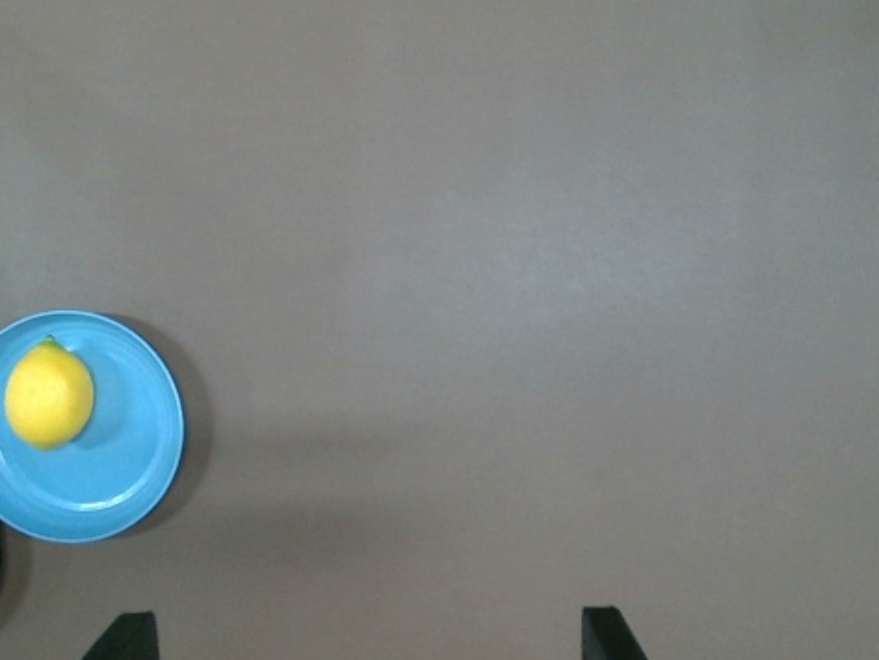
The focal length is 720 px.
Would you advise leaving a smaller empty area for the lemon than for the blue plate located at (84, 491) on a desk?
Yes.
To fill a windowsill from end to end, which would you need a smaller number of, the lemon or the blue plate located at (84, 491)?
The blue plate.
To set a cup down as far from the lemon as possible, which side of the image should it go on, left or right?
Right.
